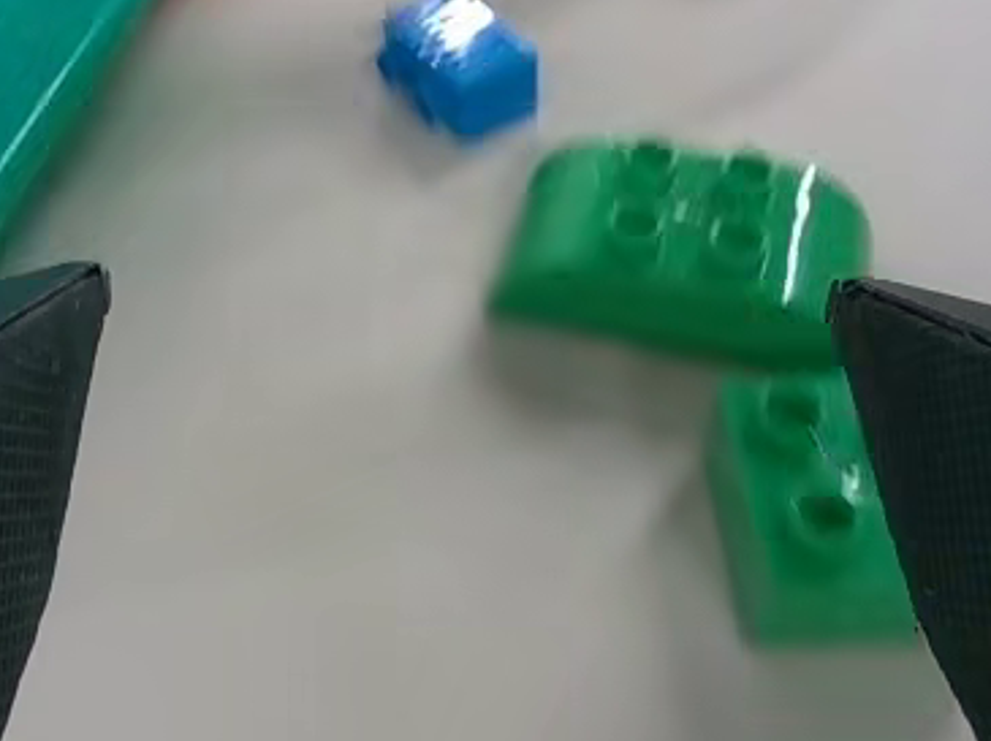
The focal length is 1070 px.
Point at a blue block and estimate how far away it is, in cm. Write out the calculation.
Location: (454, 61)
Endpoints: (403, 8), (518, 123)
Span in the image = √((518 - 403)² + (123 - 8)²) = 163 px
True span ≈ 3.7 cm
Distance from the camera = focal length · true span / span in the image = 1070 · 3.7 / 163 = 24.3 cm
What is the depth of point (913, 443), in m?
0.088
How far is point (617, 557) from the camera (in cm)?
16.6
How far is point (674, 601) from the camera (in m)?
0.161
